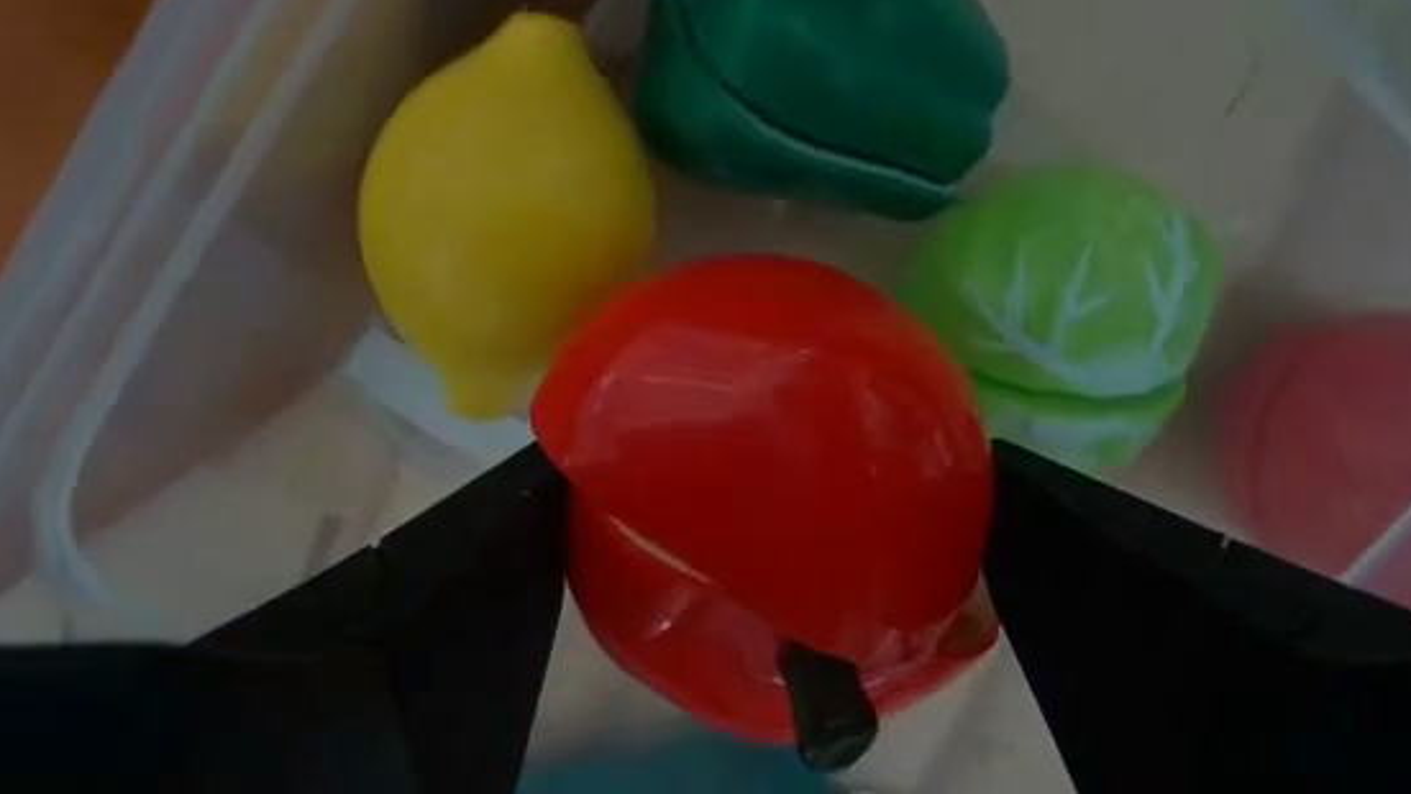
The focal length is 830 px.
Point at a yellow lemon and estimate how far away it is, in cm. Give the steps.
Location: (505, 183)
Endpoints: (382, 304), (630, 131)
Size in pixels = √((630 − 382)² + (304 − 131)²) = 302 px
Physical size ≈ 4.2 cm
Depth = focal length × physical size / size in pixels = 830 × 4.2 / 302 = 11.5 cm
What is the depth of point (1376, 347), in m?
0.14
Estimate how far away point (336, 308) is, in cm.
14.5
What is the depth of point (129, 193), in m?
0.10
